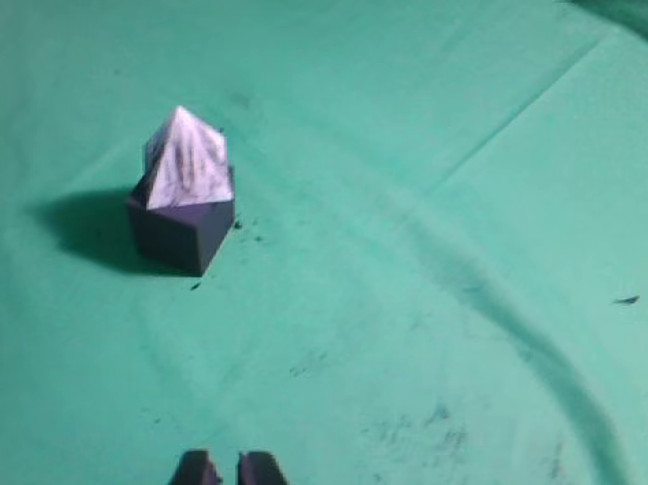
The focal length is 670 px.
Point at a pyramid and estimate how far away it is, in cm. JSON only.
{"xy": [179, 206], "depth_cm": 46.1}
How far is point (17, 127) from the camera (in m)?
0.608
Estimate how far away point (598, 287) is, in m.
0.488
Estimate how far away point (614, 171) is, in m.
0.545
